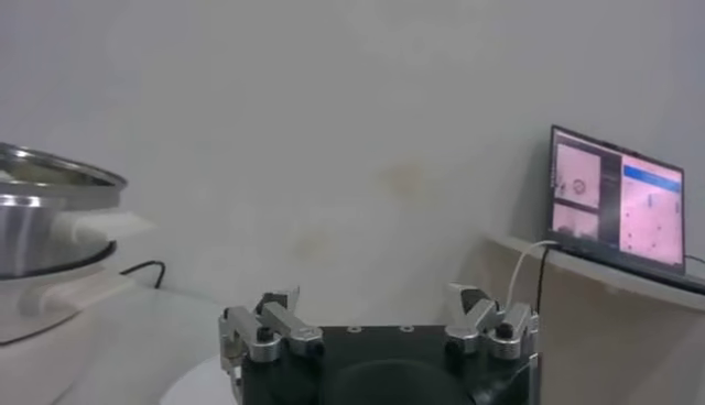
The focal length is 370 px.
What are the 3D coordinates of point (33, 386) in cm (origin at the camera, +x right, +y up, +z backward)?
(-27.8, -15.5, -31.3)

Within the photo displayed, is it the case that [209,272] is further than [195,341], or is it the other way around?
[209,272]

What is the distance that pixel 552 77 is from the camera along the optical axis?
2.523 ft

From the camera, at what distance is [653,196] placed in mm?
781

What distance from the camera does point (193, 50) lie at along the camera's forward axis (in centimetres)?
65.9

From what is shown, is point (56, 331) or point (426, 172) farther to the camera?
point (426, 172)

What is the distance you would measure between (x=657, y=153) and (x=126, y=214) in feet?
3.406

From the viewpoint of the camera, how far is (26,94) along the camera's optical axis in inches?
24.55

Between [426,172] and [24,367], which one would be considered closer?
[24,367]

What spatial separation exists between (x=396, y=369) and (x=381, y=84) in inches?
25.73

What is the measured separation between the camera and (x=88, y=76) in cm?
63.8

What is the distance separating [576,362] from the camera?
2.376 ft

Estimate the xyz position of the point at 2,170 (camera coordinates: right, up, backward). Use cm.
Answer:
(-41.6, 4.3, -42.6)

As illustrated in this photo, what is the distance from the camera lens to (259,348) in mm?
140

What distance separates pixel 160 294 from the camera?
0.658 m

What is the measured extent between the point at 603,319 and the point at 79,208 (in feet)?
2.833

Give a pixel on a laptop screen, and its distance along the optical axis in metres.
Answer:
(617, 197), 0.752 metres

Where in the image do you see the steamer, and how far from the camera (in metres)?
[39, 221], 0.276 metres

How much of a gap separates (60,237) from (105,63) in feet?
1.613
